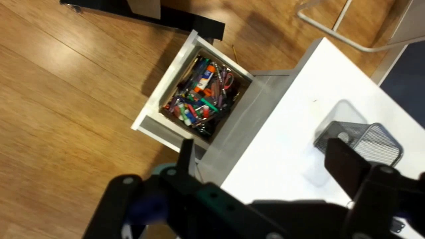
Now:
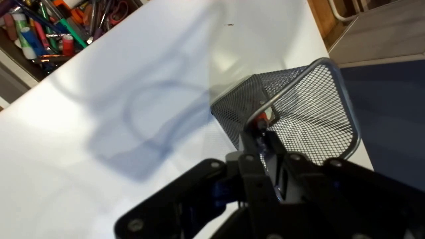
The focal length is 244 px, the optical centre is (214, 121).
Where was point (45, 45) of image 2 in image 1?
[195, 115]
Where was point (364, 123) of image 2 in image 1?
out of view
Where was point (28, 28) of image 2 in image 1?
[186, 110]
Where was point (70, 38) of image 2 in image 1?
[207, 107]
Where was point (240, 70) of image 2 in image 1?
[326, 121]
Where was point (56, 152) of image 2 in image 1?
[250, 183]
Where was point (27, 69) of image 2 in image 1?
[191, 132]
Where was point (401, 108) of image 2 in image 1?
out of view
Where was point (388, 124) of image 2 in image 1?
out of view
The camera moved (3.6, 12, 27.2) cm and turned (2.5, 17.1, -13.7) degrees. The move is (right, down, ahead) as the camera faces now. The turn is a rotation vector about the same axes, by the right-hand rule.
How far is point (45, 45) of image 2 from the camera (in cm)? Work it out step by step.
Match in image 1: (195, 115)
Lens distortion: small
With the camera's turn undone = (195, 115) rotated by (-2.5, -17.1, 13.7) degrees = (119, 112)
Disparity in x = 119 - 45 = 74 px
Pixels from centre = 119 - 214 = -95 px
Depth = (focal length * move right - pixels from centre * move ahead) / disparity = (244 * 3.6 - (-95) * 27.2) / 74 = (878.4 - (-2584)) / 74 = 3462.4 / 74 = 46.8 cm
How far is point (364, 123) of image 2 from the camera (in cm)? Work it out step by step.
Match in image 1: out of view, so can't triangulate
Depth by eye ~ 94.1 cm
